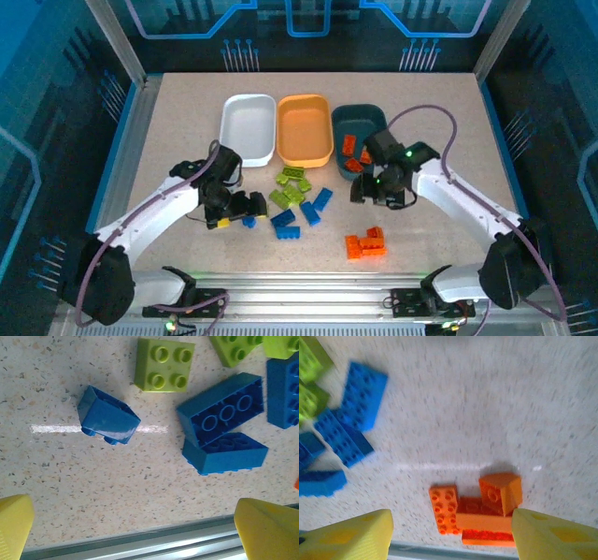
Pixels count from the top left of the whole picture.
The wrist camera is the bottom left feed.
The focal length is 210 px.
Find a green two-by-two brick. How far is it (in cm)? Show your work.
Position in the image: (164, 364)
Edge pixels: (136, 364), (190, 368)
Span in pixels = √((190 - 136)² + (368 - 364)²) = 54 px
Real span ≈ 3.5 cm
Distance from the camera = focal length · real span / span in pixels = 210 · 3.5 / 54 = 13.6 cm
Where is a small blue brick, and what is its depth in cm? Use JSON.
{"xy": [108, 415], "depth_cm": 11.9}
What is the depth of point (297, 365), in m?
0.16
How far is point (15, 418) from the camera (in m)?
0.14
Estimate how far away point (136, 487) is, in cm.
19.2
